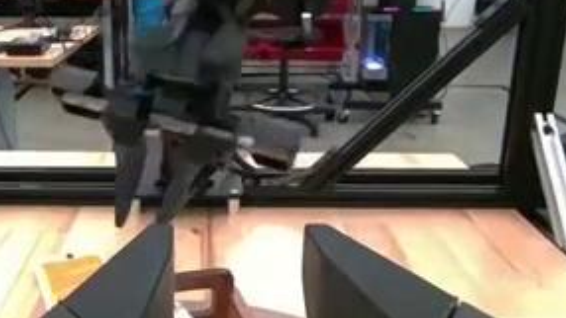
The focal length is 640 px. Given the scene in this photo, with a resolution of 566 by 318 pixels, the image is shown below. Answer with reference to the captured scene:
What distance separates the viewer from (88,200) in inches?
27.10

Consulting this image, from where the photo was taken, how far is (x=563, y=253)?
2.115 ft

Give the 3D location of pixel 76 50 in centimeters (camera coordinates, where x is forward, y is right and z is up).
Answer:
(204.0, -68.6, 36.0)

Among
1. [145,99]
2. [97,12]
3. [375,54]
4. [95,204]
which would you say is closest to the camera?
[145,99]

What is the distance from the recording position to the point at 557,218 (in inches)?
26.33

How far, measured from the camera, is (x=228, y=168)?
0.728 meters

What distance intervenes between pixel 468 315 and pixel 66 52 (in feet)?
6.625

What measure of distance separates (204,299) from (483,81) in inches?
158.71

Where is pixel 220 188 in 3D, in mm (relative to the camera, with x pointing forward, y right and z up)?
(699, -70, -32)

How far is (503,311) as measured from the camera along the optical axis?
1.776ft

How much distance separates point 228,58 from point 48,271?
0.272m

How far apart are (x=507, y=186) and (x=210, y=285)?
1.374 feet

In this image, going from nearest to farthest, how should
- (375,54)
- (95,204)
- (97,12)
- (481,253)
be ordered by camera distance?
(481,253), (95,204), (97,12), (375,54)

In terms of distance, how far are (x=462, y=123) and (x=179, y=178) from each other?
338.2 centimetres

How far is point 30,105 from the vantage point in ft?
11.715

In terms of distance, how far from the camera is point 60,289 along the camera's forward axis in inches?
20.30

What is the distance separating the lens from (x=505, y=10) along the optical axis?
0.672m

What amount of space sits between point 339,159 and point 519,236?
0.191 m

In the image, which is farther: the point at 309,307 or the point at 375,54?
the point at 375,54

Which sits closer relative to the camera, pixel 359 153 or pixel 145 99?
pixel 145 99

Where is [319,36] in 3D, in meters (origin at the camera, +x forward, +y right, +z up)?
(3.719, 0.193, 0.701)

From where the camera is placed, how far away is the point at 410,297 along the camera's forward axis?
0.263 feet

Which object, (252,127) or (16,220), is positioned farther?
(16,220)
